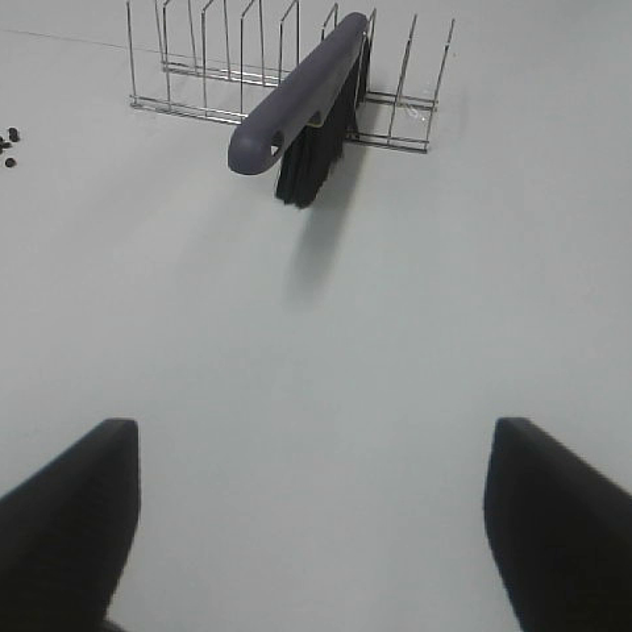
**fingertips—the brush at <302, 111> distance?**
~14.3 inches

